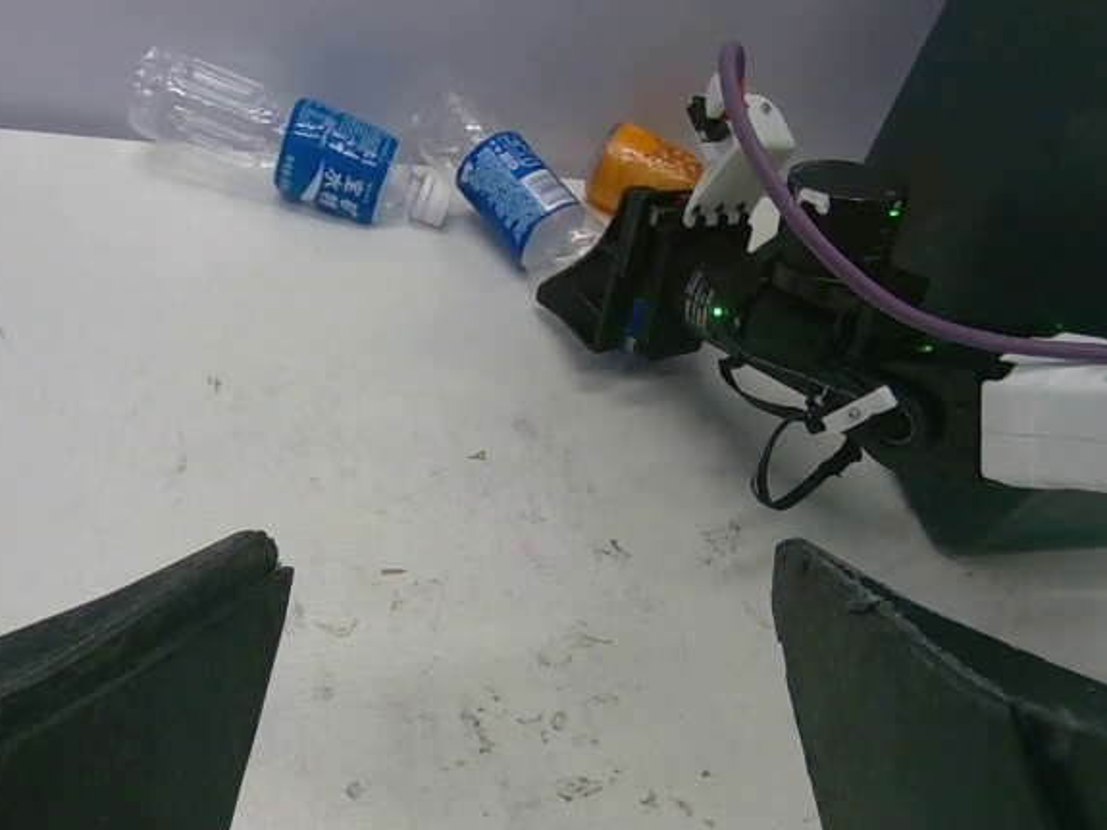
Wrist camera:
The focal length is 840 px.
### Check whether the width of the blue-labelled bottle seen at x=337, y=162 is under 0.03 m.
No

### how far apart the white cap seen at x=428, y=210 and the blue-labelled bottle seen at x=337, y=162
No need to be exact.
0.07 m

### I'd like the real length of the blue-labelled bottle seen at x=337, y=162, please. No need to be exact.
0.21 m

